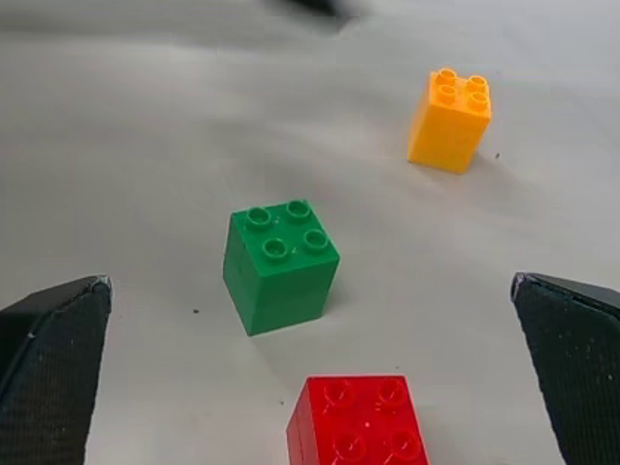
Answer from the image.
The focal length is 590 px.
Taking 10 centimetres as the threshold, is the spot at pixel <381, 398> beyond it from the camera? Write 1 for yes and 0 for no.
1

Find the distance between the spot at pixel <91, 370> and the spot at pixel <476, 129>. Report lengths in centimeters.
Approximately 24.5 centimetres.

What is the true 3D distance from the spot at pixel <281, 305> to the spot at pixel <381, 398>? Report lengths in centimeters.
It comes to 5.7 centimetres.

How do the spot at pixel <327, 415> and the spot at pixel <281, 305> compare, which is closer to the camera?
The spot at pixel <327, 415>.

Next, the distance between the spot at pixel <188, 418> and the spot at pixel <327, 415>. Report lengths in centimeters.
It's about 5.3 centimetres.

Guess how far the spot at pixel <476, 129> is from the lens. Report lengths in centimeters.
29.4 centimetres.

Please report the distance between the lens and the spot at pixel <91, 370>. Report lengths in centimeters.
I'd say 8.9 centimetres.

